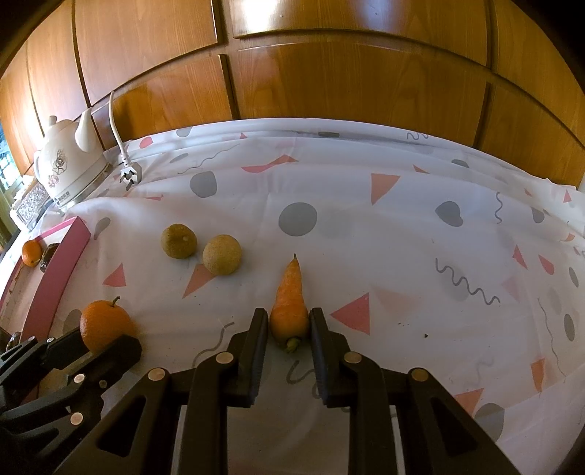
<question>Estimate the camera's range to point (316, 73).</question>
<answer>~22.7 cm.</answer>
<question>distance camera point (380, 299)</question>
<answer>~12.6 cm.</answer>
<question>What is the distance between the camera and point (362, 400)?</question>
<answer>~5.8 cm.</answer>
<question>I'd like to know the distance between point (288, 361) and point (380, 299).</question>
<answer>~6.5 cm.</answer>
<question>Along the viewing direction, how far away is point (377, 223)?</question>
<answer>~16.3 cm.</answer>
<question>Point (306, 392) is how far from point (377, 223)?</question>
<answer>~12.8 cm.</answer>
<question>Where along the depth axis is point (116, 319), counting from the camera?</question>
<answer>~10.3 cm.</answer>
